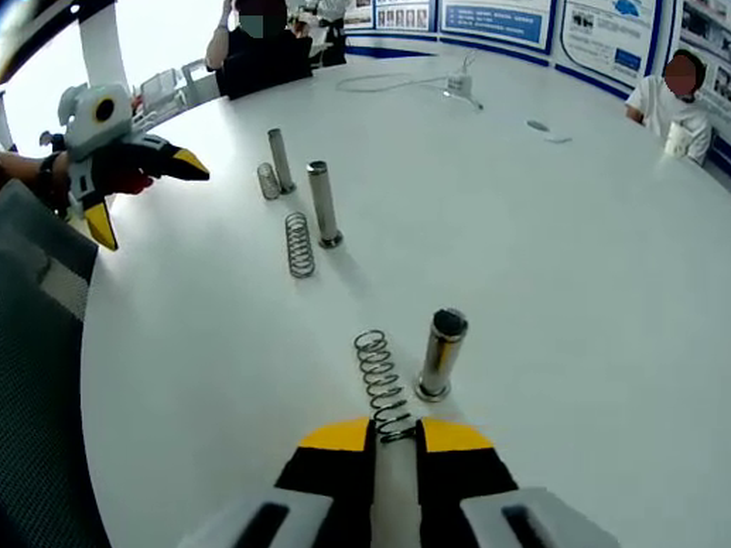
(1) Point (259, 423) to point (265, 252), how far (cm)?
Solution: 11.6 cm
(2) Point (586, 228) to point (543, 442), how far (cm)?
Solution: 18.1 cm
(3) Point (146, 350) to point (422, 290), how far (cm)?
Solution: 18.2 cm
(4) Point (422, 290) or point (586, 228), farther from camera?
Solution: point (586, 228)
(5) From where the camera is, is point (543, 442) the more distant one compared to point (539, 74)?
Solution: no
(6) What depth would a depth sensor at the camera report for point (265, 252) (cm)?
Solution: 20.0 cm
